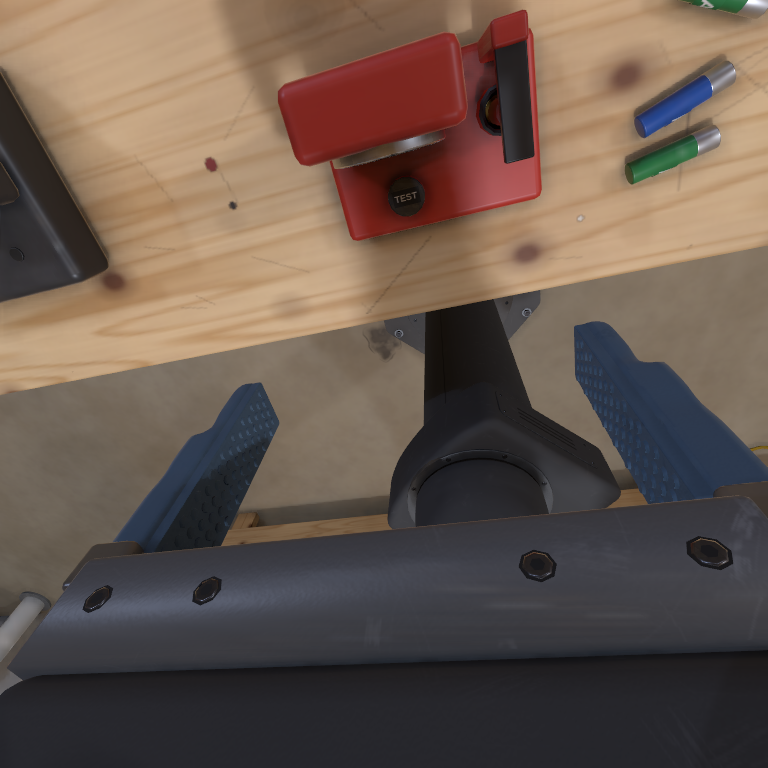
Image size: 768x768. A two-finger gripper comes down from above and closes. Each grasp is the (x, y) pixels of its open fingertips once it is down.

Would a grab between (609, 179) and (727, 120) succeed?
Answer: Yes

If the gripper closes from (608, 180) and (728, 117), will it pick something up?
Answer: Yes

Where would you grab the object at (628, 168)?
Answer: [[606, 176], [732, 129]]

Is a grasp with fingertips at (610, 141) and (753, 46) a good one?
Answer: Yes

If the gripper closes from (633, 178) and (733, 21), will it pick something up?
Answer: No

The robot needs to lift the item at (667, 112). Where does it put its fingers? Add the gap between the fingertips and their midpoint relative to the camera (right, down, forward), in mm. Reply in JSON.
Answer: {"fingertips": [[602, 135], [762, 64]], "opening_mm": 86, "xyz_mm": [175, -168, 255]}

